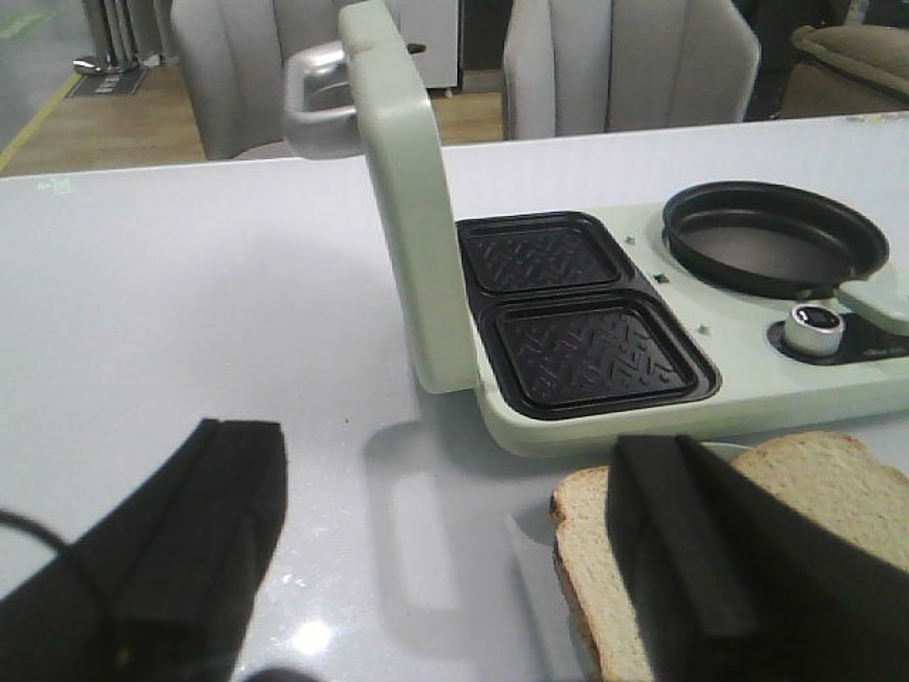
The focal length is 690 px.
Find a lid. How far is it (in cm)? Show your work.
Position in the image: (399, 134)
Endpoints: (378, 202), (446, 188)
Size in pixels = sqrt((446 - 378)**2 + (202 - 188)**2) = 69 px
True size ~ 3.1 cm
Distance from the camera = focal length * true size / size in pixels = 690 * 3.1 / 69 = 31.0 cm
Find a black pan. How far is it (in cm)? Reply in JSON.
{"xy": [756, 237], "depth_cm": 58.2}
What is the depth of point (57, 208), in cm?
74.0
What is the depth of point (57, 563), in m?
0.07
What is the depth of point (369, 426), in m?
0.48
